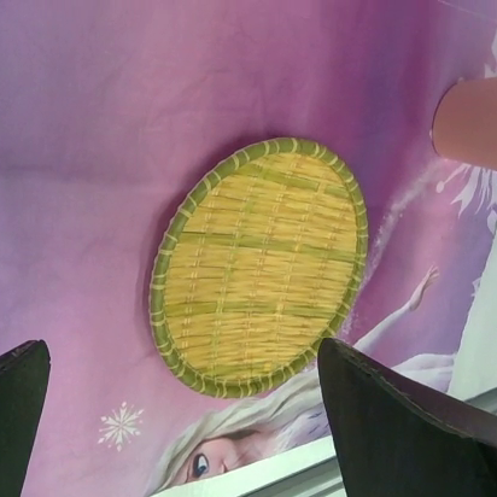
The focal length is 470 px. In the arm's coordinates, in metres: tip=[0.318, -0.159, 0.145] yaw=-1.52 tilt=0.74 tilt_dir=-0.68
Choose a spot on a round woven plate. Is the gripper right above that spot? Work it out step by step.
Round woven plate: at (262, 253)
Where the gripper would land: (61, 260)
Gap right in the image ≈ 0.137 m
Gap up in the image ≈ -0.017 m
Image right, in the arm's axes = (cos(yaw), sin(yaw)) = (cos(-1.52), sin(-1.52)) = (0.051, -0.999)
Image up, in the arm's axes = (-sin(yaw), cos(yaw)) = (0.999, 0.051)
Move = gap right × image right + gap up × image up = 0.137 × (0.051, -0.999) + (-0.017) × (0.999, 0.051) = (-0.010, -0.138) m
Goal = tip + move = (0.318, -0.159) + (-0.010, -0.138) = (0.308, -0.297) m
Length of the move = √((-0.010)² + (-0.138)²) = 0.138 m
Lined up (within 0.02 m)? 0.138 ≥ 0.02, so no
